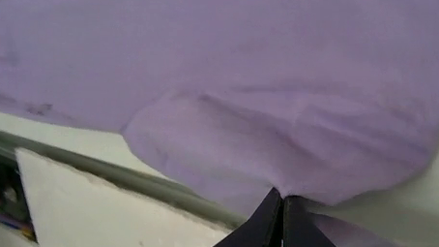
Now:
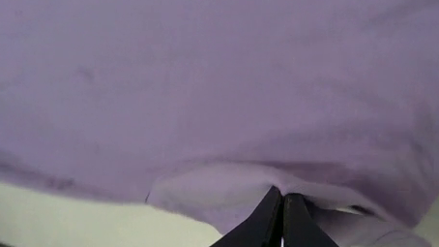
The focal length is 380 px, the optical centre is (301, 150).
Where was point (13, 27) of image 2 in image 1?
out of view
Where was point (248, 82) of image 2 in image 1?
out of view
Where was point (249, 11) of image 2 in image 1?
out of view
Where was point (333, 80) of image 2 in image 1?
out of view
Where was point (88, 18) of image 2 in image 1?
out of view
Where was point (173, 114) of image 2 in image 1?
out of view
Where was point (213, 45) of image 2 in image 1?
out of view
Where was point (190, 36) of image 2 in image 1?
out of view
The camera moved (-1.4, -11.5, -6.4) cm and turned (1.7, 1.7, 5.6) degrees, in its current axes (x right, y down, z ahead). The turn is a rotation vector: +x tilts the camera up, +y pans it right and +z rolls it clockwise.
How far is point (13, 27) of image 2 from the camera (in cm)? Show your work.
Match in image 1: out of view, so can't triangulate
Estimated depth ≈ 33.4 cm
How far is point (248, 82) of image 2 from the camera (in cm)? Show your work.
Match in image 1: out of view, so can't triangulate
Estimated depth ≈ 23.8 cm
